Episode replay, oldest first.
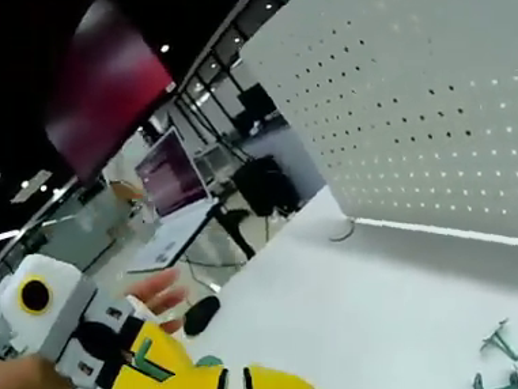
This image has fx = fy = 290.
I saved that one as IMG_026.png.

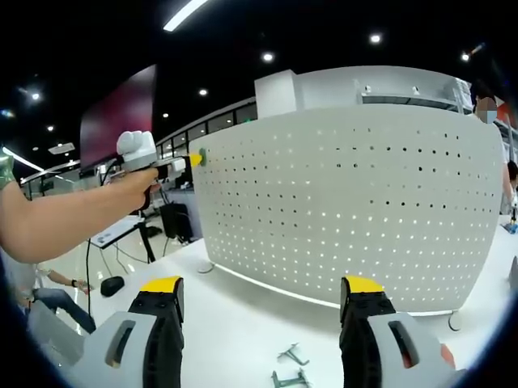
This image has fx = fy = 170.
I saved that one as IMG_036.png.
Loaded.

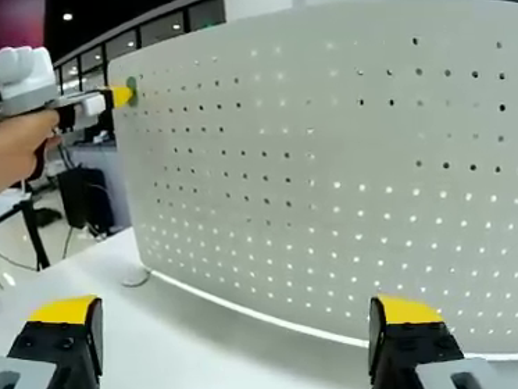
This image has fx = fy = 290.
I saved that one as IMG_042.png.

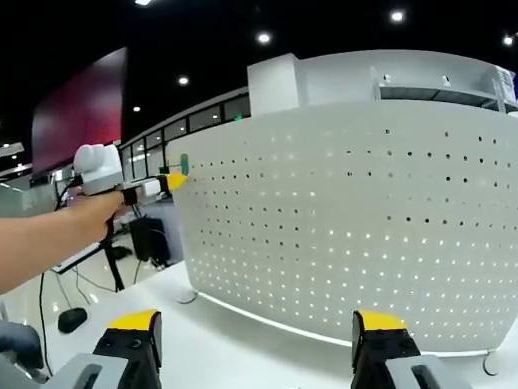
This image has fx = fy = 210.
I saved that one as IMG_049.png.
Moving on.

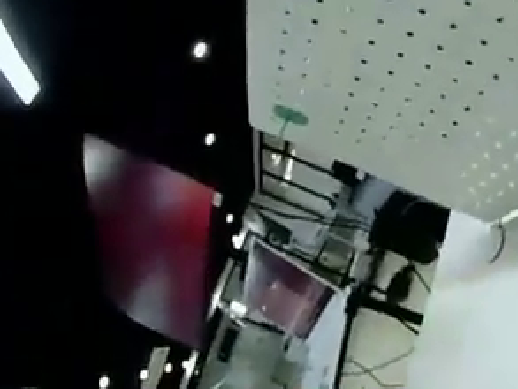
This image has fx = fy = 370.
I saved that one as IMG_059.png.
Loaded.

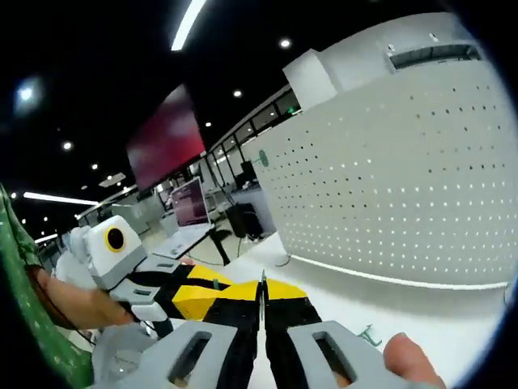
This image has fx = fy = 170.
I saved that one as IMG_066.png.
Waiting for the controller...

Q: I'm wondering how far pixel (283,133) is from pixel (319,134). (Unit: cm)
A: 9.1 centimeters
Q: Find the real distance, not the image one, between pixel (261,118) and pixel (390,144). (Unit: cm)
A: 460.4 centimeters
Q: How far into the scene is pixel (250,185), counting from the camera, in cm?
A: 295.5 centimeters
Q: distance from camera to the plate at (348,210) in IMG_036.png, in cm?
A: 23.7 centimeters
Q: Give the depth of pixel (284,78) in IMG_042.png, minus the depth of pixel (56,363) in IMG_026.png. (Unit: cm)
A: 11.2 centimeters
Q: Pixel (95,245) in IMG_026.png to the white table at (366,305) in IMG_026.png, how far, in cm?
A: 583.2 centimeters
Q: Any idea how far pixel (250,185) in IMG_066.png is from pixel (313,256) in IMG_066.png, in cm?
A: 257.5 centimeters
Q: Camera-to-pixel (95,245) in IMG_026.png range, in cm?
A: 501.5 centimeters
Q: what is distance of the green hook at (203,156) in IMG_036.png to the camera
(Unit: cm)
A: 39.6 centimeters
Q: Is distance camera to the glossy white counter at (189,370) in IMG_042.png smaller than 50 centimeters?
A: yep
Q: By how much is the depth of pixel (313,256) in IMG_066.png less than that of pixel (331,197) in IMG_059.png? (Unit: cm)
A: 528.4 centimeters
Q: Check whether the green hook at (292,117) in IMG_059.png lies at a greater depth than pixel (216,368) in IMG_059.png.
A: nope
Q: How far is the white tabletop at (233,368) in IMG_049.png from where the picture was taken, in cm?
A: 24.7 centimeters
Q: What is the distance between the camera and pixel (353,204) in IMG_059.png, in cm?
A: 315.8 centimeters
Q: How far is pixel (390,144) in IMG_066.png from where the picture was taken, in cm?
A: 18.9 centimeters
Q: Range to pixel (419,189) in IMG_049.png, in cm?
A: 19.5 centimeters
